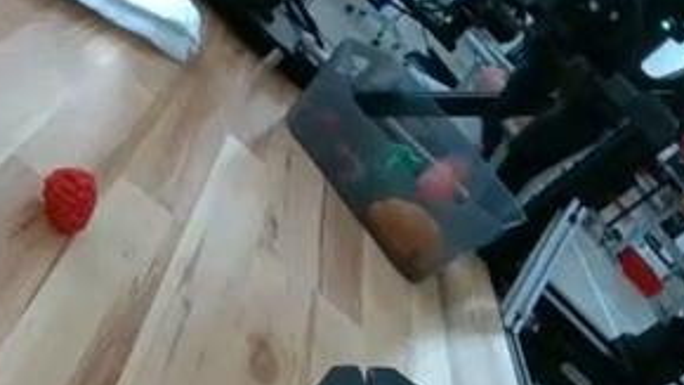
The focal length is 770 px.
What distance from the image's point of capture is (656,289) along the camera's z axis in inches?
175.49

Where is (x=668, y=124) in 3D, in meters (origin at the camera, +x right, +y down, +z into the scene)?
(0.252, -0.051, 0.609)

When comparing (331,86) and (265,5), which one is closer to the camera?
(331,86)

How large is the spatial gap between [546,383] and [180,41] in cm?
57.2

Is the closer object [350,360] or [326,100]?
[350,360]

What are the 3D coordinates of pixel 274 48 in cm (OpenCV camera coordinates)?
(-6.3, -13.2, 72.7)

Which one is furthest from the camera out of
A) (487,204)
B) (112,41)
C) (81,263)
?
(487,204)

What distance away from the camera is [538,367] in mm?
863

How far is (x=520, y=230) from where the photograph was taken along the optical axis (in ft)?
2.62

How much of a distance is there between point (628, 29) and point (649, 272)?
425.9 centimetres

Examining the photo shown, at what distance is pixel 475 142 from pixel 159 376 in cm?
51.5

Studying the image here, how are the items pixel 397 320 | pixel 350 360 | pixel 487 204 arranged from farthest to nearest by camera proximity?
1. pixel 487 204
2. pixel 397 320
3. pixel 350 360

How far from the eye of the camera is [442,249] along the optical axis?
0.62m

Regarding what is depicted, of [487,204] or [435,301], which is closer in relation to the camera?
[435,301]

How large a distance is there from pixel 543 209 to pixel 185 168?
1.485ft

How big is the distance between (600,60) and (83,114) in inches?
16.11

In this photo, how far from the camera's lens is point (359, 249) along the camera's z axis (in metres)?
0.58

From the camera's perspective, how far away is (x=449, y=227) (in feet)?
2.01

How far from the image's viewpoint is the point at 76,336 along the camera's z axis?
0.29m

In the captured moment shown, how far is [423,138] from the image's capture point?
0.71m

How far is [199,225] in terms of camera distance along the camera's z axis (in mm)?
421

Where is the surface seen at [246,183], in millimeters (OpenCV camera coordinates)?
(-63, -5, 505)

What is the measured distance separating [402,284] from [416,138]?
6.62 inches
